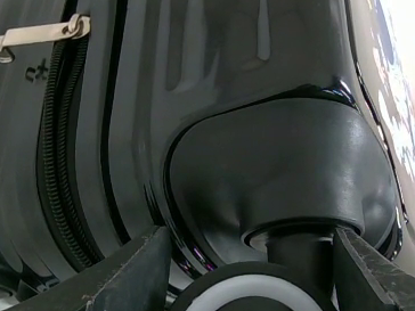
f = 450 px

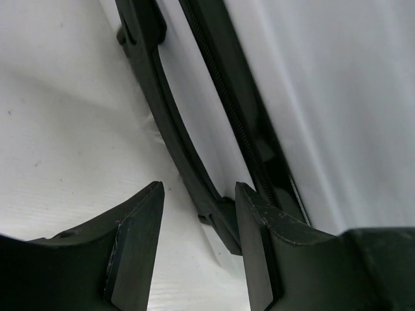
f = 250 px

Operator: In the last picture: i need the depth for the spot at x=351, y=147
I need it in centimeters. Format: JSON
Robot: {"value_cm": 13.2}
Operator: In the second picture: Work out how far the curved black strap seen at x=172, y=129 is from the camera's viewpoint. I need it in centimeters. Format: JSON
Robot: {"value_cm": 18.9}
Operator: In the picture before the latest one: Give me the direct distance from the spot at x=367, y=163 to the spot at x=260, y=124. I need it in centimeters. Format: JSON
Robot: {"value_cm": 3.9}
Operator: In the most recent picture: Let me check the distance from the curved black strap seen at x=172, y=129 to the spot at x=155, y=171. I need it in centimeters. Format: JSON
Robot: {"value_cm": 6.3}
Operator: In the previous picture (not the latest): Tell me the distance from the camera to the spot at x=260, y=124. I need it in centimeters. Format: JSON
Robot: {"value_cm": 14.6}
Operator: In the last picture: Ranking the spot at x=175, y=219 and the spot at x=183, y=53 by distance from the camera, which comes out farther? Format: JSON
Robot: {"value": "spot at x=175, y=219"}
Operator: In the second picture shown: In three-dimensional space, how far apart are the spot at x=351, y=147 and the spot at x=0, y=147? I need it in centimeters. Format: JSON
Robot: {"value_cm": 21.7}
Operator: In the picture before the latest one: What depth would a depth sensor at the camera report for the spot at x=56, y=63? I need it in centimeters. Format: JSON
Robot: {"value_cm": 20.2}
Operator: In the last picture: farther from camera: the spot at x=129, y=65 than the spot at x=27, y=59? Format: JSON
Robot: {"value": true}
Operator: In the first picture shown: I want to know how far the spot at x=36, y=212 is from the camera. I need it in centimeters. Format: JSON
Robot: {"value_cm": 18.9}
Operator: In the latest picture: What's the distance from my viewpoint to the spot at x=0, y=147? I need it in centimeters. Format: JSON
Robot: {"value_cm": 16.7}
